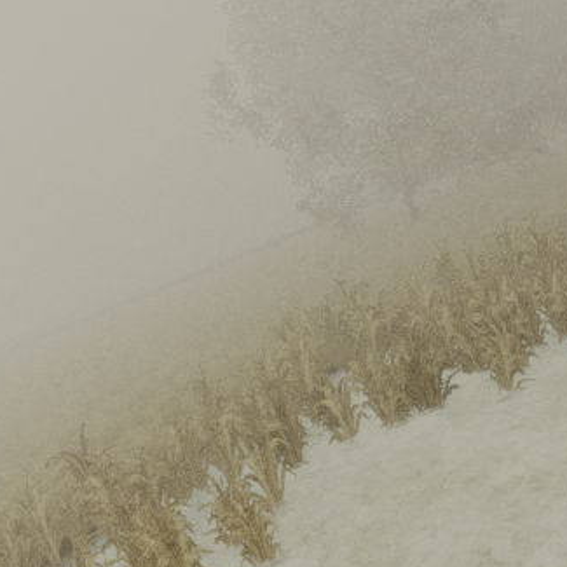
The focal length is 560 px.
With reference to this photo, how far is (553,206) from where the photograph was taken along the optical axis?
19.2 metres

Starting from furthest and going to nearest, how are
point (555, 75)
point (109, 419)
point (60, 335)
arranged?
point (60, 335), point (555, 75), point (109, 419)

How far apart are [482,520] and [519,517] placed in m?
0.47

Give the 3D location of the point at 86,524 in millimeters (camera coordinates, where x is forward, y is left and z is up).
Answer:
(9564, 3515, -4296)

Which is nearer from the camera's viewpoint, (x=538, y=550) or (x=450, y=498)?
(x=538, y=550)

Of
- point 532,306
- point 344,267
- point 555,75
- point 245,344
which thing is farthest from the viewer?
point 555,75

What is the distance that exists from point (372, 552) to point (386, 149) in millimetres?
18990

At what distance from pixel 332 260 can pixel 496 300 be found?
1447 centimetres

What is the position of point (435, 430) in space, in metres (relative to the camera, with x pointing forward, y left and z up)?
(10.10, -2.71, -2.67)

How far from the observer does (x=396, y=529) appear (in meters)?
7.97

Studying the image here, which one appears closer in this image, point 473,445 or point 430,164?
point 473,445

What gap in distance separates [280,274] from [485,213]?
30.5 feet

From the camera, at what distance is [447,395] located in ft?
33.6

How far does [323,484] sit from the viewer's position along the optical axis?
9540 millimetres

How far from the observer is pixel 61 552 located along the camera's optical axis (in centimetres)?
966

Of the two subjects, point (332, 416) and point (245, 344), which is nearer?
point (332, 416)

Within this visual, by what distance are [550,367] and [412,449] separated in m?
3.16

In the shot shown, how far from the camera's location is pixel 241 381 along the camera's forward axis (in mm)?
13486

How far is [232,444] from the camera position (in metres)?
9.95

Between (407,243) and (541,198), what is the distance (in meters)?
5.47

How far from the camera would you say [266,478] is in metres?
8.69

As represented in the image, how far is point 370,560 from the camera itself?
7519mm
